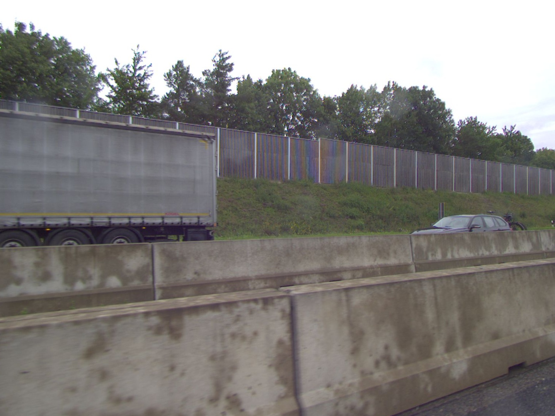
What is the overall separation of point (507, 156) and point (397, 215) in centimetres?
3488

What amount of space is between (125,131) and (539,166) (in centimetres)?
7658

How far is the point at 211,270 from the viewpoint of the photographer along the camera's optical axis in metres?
6.45

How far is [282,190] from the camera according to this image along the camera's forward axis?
118ft

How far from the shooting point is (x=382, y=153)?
4757cm

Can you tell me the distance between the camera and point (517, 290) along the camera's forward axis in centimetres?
390

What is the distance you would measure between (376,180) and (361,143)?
475 centimetres

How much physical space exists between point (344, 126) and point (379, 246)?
39043 millimetres

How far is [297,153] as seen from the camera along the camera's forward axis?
40.6 metres

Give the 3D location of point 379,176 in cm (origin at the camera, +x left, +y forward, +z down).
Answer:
(-1251, 4719, -375)

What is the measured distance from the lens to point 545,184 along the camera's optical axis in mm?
69585

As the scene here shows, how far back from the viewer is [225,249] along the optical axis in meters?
6.59

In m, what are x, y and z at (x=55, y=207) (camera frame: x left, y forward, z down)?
(5.93, 9.99, -0.02)

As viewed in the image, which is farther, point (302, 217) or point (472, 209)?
point (472, 209)

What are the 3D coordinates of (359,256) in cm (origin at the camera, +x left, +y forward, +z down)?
(-174, 821, 99)

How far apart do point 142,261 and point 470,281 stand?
177 inches

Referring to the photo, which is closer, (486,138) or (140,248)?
(140,248)

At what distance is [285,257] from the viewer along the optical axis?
722 centimetres

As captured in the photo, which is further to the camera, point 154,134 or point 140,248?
point 154,134

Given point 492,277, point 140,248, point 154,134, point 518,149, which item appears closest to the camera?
point 492,277

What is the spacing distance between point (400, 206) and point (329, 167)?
8.68 metres

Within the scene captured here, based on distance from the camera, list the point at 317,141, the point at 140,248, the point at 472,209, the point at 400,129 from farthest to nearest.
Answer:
the point at 400,129 → the point at 472,209 → the point at 317,141 → the point at 140,248

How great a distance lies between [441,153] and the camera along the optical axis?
176ft
